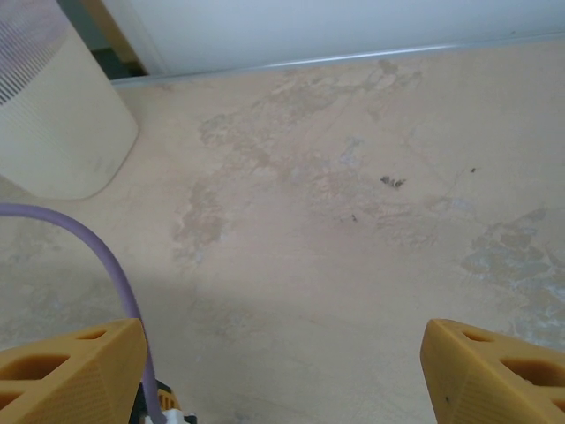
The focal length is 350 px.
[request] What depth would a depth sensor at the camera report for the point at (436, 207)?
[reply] 426 mm
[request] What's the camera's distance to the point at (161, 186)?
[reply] 573 mm
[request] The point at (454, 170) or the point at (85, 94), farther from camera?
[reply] the point at (85, 94)
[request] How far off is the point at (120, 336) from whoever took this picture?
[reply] 82 mm
